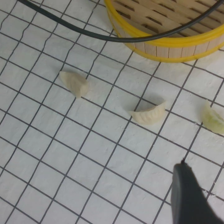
How far would I have to move to get from the point at (8, 181) to the white tablecloth at (24, 140) in a straight line in centimeters? Tell me briefly.
Estimated: 6.9 cm.
how far is it the point at (34, 96) to the point at (174, 121)
Give it in centimeters. Tell me briefly.
Close to 23.3 cm.
So how far away from us is the point at (34, 96) in this picture in centimeters? Tell me briefly.
It's about 47.4 cm away.
depth of the point at (8, 181)
Give it in centimeters. Tell me briefly.
It's roughly 44.6 cm from the lens.
Say the depth of the point at (80, 35). Give it in centimeters. Tell me briefly.
Approximately 48.4 cm.
From this vantage point, how far off is the white tablecloth at (24, 140) in centimeters? Tell me briefly.
Approximately 45.8 cm.
Please report the distance between the lens and the point at (111, 182). Give it in centimeters. Tell me briefly.
Somewhere near 41.7 cm.
Estimate the true distance between the point at (80, 35) and the point at (84, 164). Give it in centimeters. Tell me briefly.
Close to 21.8 cm.
